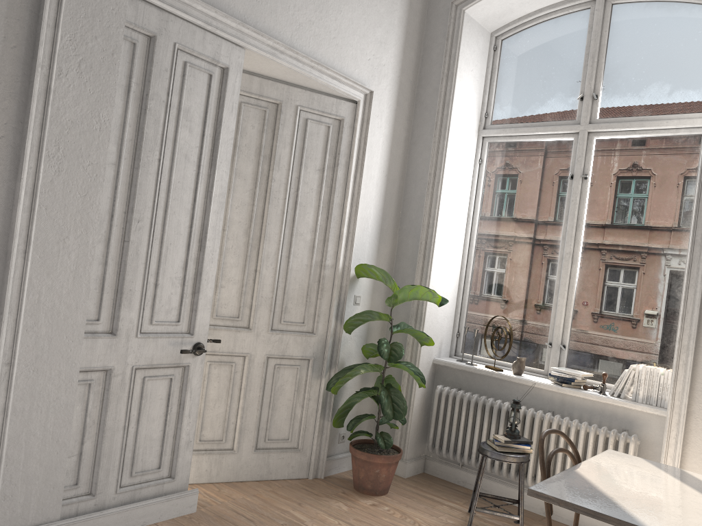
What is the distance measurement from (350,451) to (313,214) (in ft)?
5.69

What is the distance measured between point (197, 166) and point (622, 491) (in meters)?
2.73

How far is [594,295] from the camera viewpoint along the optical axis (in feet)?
14.8

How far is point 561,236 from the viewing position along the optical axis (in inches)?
184

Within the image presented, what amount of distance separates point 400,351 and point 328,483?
1145mm

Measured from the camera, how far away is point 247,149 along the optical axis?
164 inches

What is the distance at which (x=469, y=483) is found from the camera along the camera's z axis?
4731mm

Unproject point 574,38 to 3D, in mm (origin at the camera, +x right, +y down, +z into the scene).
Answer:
(1751, -1809, 4771)

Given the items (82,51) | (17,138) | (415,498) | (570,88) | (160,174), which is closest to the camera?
(17,138)

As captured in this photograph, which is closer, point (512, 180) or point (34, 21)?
point (34, 21)

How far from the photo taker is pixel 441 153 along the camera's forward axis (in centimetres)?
485

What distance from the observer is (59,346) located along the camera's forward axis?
2.96 m

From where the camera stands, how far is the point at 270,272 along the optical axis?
427cm

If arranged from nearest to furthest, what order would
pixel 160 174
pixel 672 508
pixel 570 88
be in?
pixel 672 508, pixel 160 174, pixel 570 88

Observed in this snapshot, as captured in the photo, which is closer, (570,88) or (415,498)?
(415,498)

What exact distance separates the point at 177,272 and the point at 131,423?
87 cm

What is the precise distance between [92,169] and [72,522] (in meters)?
1.78

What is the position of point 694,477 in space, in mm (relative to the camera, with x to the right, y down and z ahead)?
(1684, 1023, 2977)

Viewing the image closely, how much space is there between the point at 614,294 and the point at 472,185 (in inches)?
57.6

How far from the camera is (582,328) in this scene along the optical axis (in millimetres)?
4540

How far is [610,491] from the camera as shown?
2573 mm

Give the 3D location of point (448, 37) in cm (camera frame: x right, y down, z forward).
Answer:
(78, -185, 486)

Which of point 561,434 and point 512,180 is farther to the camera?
point 512,180
